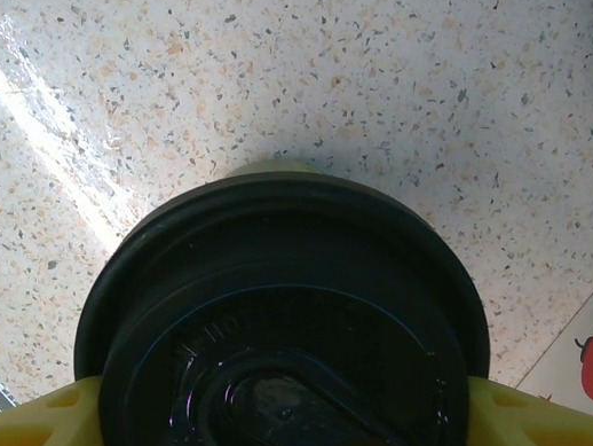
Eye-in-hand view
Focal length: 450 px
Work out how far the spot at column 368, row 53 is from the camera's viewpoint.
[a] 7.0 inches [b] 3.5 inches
[a]
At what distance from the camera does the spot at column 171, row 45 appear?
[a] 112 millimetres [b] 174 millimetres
[b]
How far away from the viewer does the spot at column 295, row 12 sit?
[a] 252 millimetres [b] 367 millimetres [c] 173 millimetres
[c]
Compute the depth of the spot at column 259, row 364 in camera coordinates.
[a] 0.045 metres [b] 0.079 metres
[b]
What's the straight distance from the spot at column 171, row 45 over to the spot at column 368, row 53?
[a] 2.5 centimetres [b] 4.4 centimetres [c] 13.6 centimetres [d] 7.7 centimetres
[d]
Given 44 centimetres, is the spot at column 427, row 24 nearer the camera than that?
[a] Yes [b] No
[a]
